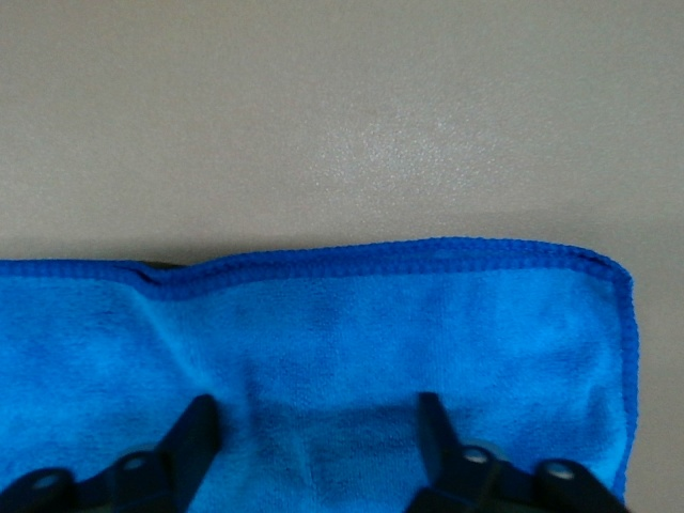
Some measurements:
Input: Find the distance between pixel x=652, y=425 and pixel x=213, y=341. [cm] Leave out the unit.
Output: 16.6
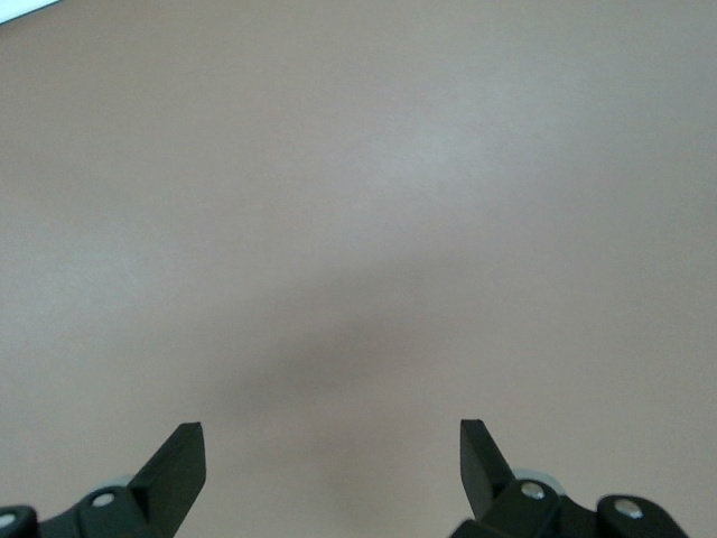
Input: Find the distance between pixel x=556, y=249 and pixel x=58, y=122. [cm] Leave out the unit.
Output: 68.3
